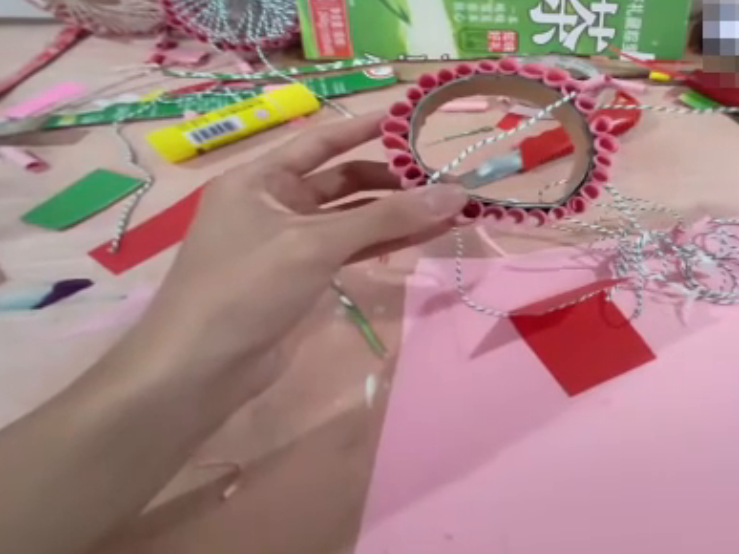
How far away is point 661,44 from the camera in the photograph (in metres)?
0.44

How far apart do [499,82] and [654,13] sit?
0.976ft

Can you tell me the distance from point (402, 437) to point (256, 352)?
0.343ft

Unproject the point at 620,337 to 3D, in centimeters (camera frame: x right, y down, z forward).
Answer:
(13.0, 4.6, 31.3)

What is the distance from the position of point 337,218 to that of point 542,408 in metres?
0.16

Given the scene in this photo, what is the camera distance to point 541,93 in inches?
9.81

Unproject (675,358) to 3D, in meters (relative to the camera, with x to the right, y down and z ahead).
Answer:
(0.155, 0.061, 0.297)

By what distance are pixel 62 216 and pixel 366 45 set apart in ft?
0.89

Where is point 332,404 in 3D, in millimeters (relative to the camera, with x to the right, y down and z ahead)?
(-13, 80, 337)

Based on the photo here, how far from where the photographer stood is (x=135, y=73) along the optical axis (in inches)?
22.44

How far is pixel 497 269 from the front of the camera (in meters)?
0.36

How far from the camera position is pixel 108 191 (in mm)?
478

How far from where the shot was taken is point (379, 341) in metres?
0.35

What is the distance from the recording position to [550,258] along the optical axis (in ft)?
1.17

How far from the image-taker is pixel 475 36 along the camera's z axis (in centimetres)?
48.0

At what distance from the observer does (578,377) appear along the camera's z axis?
30.6 cm
